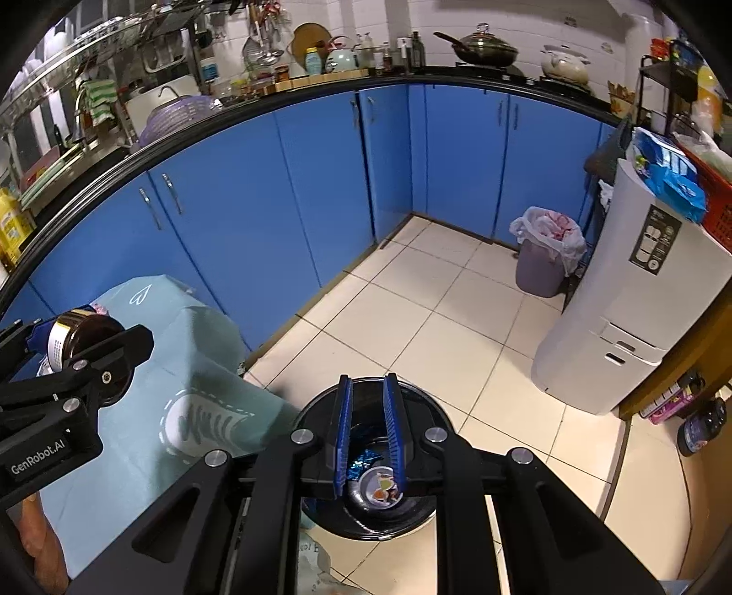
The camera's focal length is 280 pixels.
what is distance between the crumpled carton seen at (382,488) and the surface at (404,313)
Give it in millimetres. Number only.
694
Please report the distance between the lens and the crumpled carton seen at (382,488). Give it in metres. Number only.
0.450
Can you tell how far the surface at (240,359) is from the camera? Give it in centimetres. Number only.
42.9
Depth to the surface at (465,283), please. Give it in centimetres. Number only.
113.2
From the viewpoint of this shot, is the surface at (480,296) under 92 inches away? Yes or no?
yes
